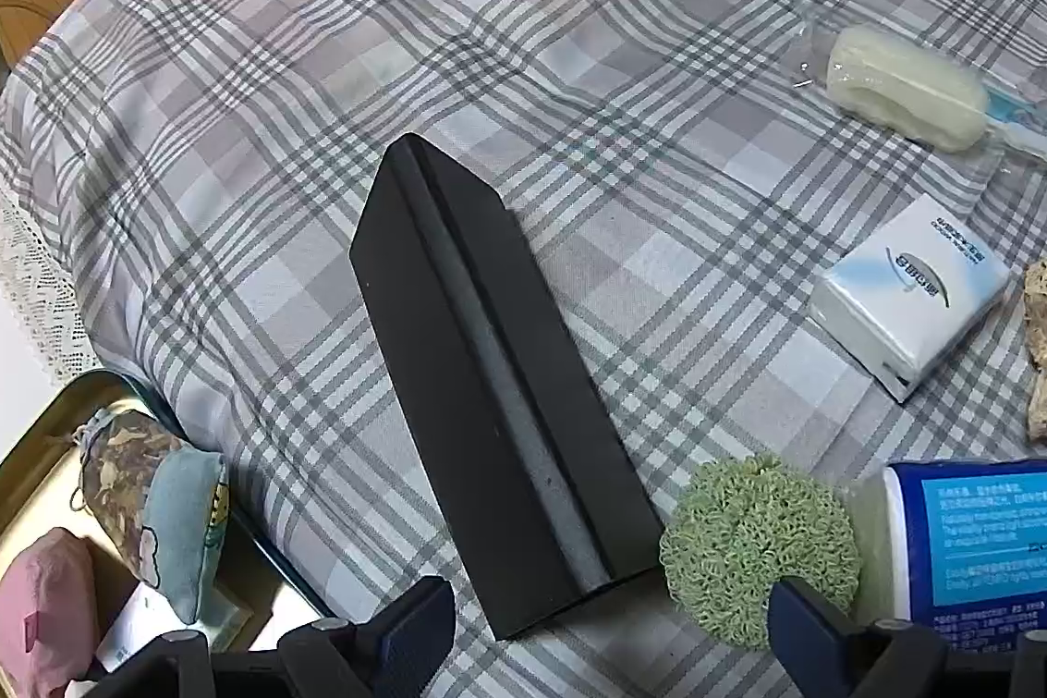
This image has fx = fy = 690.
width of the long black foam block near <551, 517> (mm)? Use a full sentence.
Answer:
The physical width of the long black foam block near <551, 517> comes out to 65 mm.
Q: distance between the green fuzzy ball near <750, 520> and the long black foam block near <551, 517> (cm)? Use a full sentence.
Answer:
The vector from the green fuzzy ball near <750, 520> to the long black foam block near <551, 517> has a length of 5.7 cm.
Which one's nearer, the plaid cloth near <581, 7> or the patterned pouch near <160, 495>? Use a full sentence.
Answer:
Between the plaid cloth near <581, 7> and the patterned pouch near <160, 495>, the one closer to the camera is the patterned pouch.
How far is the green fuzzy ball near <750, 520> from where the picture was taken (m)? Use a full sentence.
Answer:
Looking through the camera, the green fuzzy ball near <750, 520> is about 0.193 m away.
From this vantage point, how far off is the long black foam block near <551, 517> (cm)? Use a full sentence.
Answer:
The long black foam block near <551, 517> has a depth from the camera of 18.3 cm.
